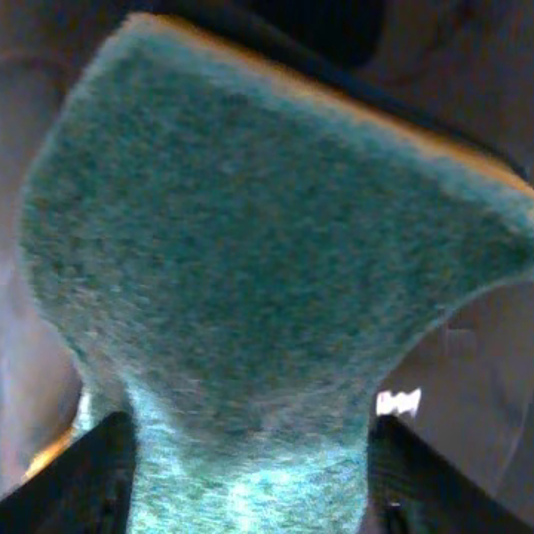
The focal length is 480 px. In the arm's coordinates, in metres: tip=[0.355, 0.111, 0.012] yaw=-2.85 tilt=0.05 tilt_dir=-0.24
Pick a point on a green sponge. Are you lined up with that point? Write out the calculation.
Green sponge: at (266, 230)
Going straight down, the gripper lands at: (246, 438)
Gap right in the picture ≈ 0.003 m
Gap up in the picture ≈ 0.047 m
Picture right, in the arm's axes = (cos(yaw), sin(yaw)) = (cos(-2.85), sin(-2.85)) = (-0.958, -0.287)
Picture up, in the arm's axes = (-sin(yaw), cos(yaw)) = (0.287, -0.958)
Move = gap right × picture right + gap up × picture up = 0.003 × (-0.958, -0.287) + 0.047 × (0.287, -0.958) = (0.011, -0.046) m
Target = tip + move = (0.355, 0.111) + (0.011, -0.046) = (0.366, 0.065) m
Length of the move = √(0.011² + (-0.046)²) = 0.047 m
Lined up (within 0.02 m)? 0.047 ≥ 0.02, so no
